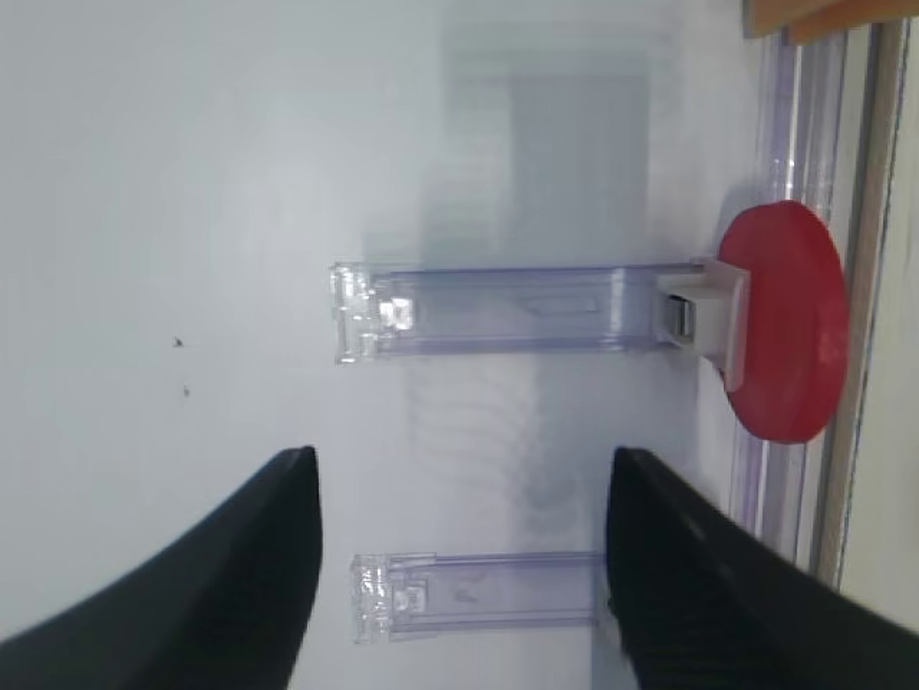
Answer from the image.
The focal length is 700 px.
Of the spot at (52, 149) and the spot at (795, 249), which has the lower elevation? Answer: the spot at (52, 149)
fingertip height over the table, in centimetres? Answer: approx. 16.2 cm
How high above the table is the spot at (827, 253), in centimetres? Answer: approx. 7.2 cm
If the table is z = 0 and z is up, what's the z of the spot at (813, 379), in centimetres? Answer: approx. 7.8 cm
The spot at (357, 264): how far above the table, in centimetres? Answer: approx. 0.0 cm
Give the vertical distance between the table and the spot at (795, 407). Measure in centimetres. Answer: approx. 7.3 cm
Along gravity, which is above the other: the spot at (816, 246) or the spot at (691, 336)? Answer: the spot at (816, 246)
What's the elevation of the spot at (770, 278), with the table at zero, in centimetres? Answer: approx. 5.8 cm
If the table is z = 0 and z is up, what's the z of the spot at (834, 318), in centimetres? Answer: approx. 7.9 cm
